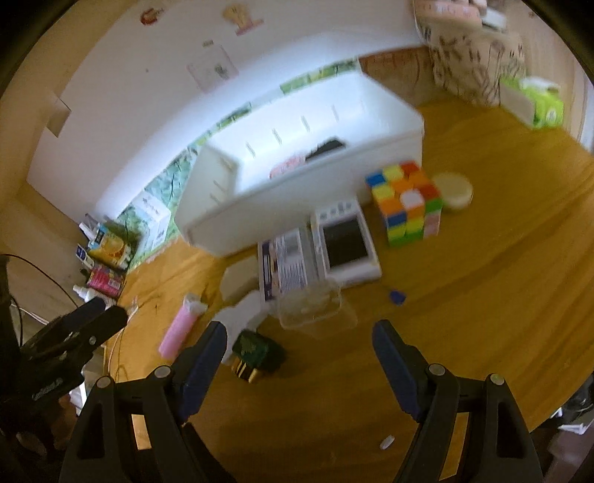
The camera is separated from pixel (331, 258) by 0.211 m.
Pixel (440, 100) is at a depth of 0.287 m.
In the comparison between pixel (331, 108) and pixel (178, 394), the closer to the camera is pixel (178, 394).
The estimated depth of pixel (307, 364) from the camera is 0.199 m.
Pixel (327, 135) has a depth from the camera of 0.350 m.
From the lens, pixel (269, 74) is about 0.297 m away.
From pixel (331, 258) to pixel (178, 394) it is 0.172 m.
